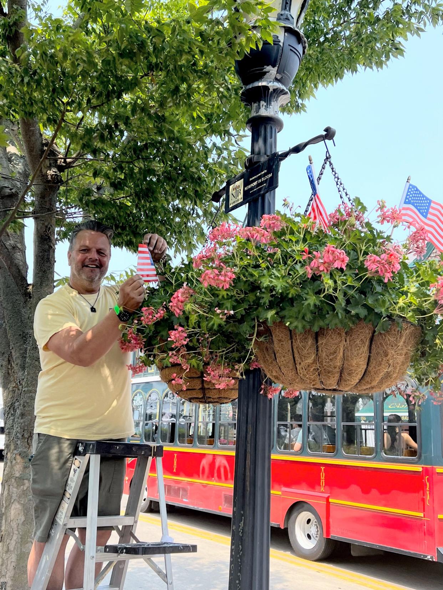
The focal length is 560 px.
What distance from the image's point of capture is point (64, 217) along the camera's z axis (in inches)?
224

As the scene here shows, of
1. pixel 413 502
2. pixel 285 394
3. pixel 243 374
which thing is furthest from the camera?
pixel 413 502

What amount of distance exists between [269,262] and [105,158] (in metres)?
3.33

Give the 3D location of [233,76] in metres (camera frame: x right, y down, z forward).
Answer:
(0.12, -2.27, 5.85)

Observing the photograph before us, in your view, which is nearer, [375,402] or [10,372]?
[10,372]

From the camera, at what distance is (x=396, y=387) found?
252 centimetres

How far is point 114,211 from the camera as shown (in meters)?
5.58

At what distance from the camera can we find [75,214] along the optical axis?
5.74 metres

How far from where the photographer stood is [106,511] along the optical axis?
304 centimetres

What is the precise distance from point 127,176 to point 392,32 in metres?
3.38

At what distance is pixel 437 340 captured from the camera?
6.89 feet

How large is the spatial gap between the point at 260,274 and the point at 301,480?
7.35 meters

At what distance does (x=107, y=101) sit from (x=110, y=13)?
665 mm

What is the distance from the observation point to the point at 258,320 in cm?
211

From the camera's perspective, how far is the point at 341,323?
75.4 inches

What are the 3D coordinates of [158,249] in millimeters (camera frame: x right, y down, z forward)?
(-325, -233, 2898)

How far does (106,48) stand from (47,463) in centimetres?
289

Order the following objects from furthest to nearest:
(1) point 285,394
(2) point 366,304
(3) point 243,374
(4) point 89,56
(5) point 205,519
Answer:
(5) point 205,519
(4) point 89,56
(1) point 285,394
(3) point 243,374
(2) point 366,304

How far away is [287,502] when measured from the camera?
347 inches

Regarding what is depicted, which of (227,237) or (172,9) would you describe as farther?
(172,9)

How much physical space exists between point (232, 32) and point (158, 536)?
8449 millimetres

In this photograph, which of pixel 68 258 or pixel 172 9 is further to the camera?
pixel 172 9

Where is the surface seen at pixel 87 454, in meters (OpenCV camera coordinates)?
(-0.64, 0.76, 2.69)
